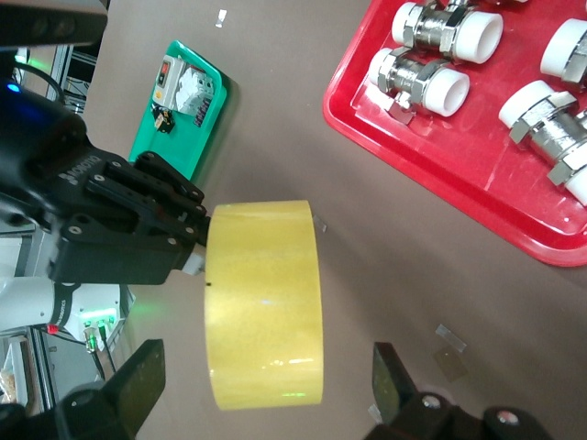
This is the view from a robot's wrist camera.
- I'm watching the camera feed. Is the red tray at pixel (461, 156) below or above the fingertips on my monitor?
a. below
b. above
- b
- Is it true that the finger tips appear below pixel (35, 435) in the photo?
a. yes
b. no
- b
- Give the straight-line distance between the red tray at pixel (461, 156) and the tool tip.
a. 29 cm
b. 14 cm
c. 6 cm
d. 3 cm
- a
